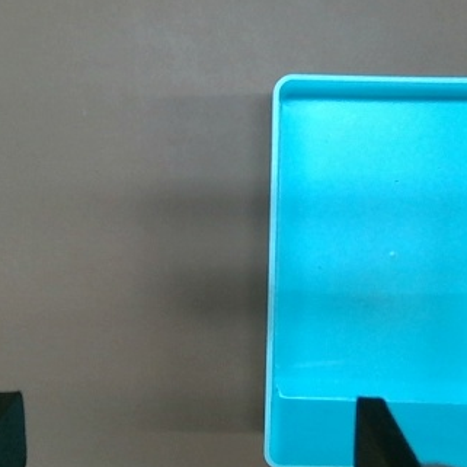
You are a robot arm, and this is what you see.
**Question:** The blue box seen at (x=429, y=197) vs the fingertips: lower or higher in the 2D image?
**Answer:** Higher.

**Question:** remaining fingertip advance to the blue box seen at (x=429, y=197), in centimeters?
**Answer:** 36.2 cm.

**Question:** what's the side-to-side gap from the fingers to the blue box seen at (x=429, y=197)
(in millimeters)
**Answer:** Right by 198 mm.

